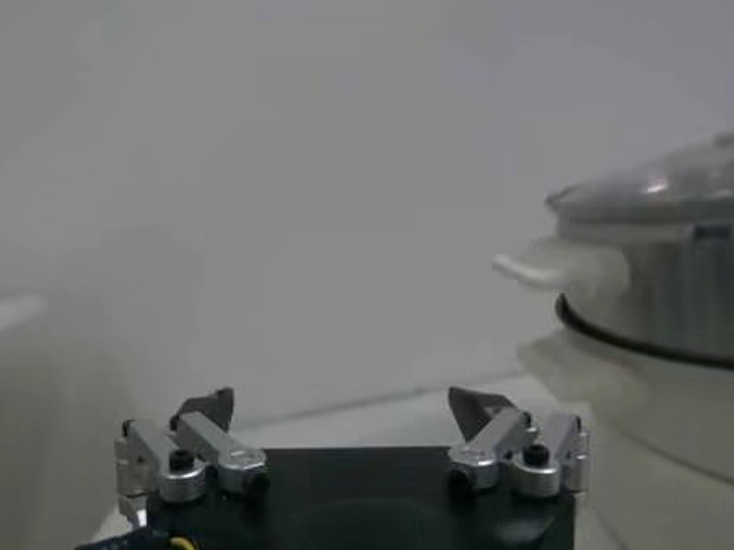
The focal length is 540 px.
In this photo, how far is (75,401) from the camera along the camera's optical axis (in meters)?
0.608

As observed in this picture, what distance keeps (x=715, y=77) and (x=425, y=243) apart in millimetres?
354

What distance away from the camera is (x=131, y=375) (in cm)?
61.0

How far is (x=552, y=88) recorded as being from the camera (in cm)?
59.6

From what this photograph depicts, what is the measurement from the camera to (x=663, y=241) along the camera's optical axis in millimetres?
242

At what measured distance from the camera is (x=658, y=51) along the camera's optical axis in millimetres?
598

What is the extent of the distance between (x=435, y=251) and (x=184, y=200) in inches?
11.37

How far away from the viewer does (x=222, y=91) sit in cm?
57.0

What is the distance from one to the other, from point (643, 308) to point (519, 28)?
0.427 metres

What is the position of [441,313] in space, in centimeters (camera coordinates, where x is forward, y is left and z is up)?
(62.7, -8.4, -4.4)

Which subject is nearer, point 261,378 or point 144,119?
point 144,119

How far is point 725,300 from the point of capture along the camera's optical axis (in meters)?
0.228

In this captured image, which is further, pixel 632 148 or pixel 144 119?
pixel 632 148

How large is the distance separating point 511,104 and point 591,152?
10.3 centimetres

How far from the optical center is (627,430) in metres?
0.295

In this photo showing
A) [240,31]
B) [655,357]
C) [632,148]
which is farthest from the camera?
[632,148]

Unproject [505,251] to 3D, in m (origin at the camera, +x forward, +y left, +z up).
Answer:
(0.621, -0.154, 0.027)

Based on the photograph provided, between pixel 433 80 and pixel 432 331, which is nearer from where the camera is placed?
pixel 433 80

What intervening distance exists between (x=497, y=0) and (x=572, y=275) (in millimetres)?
422

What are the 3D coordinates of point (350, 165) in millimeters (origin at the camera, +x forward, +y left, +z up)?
(593, 19, 121)

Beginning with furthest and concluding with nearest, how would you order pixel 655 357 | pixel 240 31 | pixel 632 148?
pixel 632 148 > pixel 240 31 > pixel 655 357

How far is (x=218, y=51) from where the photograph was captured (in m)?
0.564

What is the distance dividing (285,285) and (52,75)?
0.347 m
